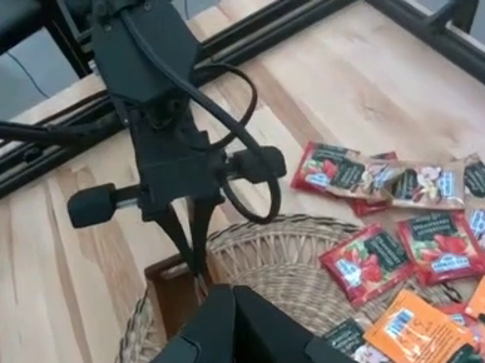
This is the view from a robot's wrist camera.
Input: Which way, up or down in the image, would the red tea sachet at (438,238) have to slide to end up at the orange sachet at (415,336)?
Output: Down.
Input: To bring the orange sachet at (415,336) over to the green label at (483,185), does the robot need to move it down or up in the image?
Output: Up.
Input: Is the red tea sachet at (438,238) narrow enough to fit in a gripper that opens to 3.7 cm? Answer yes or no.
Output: No.
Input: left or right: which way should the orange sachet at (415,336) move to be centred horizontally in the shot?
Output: Left.
